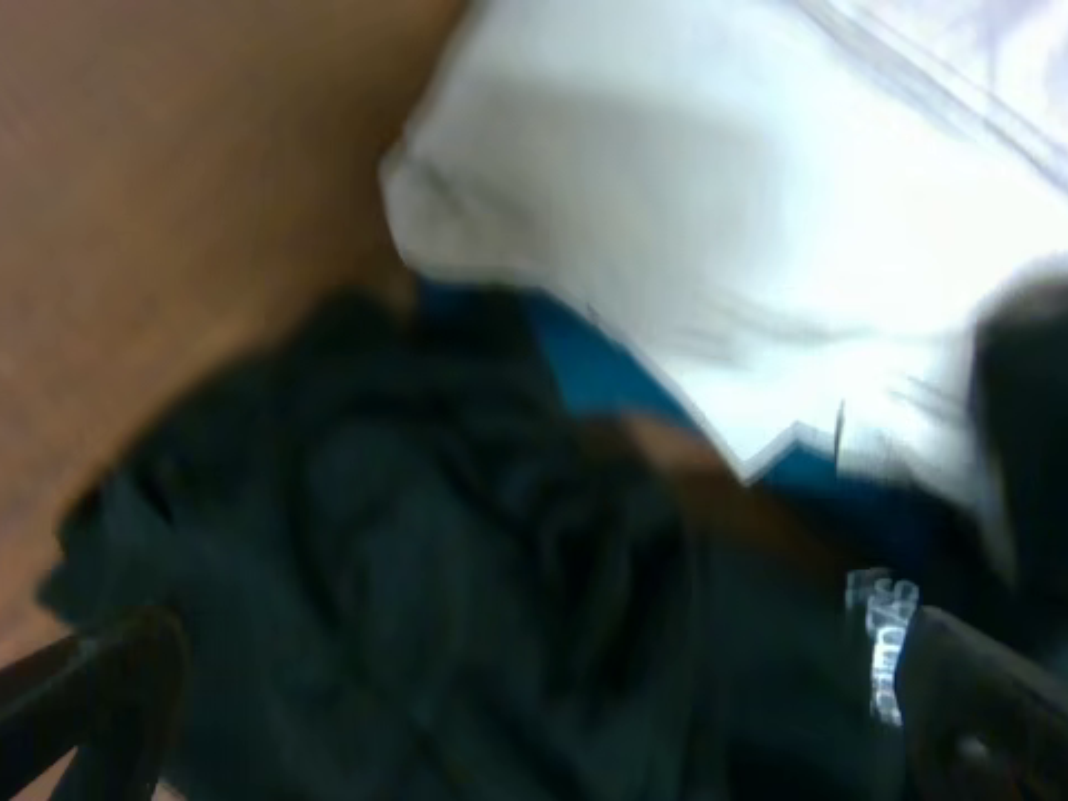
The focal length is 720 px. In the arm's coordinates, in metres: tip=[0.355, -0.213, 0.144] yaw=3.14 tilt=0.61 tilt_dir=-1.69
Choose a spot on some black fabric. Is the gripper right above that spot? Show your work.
Black fabric: pixel (477, 635)
Where the gripper would land: (510, 583)
Gap right in the picture ≈ -0.010 m
Gap up in the picture ≈ -0.016 m
Picture right, in the arm's axes = (cos(yaw), sin(yaw)) = (cos(3.14), sin(3.14)) = (-1.000, 0.002)
Picture up, in the arm's axes = (-sin(yaw), cos(yaw)) = (-0.002, -1.000)
Move = gap right × picture right + gap up × picture up = -0.010 × (-1.000, 0.002) + (-0.016) × (-0.002, -1.000) = (0.010, 0.016) m
New position = tip + move = (0.355, -0.213) + (0.010, 0.016) = (0.365, -0.197) m
Length of the move = √(0.010² + 0.016²) = 0.019 m
Lined up (within 0.02 m)? 0.019 < 0.02, so yes
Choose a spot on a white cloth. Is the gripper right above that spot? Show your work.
White cloth: pixel (679, 159)
Where the gripper would land: (510, 583)
Gap right in the picture ≈ 0.045 m
Gap up in the picture ≈ 0.119 m
Picture right, in the arm's axes = (cos(yaw), sin(yaw)) = (cos(3.14), sin(3.14)) = (-1.000, 0.002)
Picture up, in the arm's axes = (-sin(yaw), cos(yaw)) = (-0.002, -1.000)
Move = gap right × picture right + gap up × picture up = 0.045 × (-1.000, 0.002) + 0.119 × (-0.002, -1.000) = (-0.045, -0.119) m
New position = tip + move = (0.355, -0.213) + (-0.045, -0.119) = (0.310, -0.332) m
Length of the move = √((-0.045)² + (-0.119)²) = 0.127 m
Lined up (within 0.02 m)? 0.127 ≥ 0.02, so no
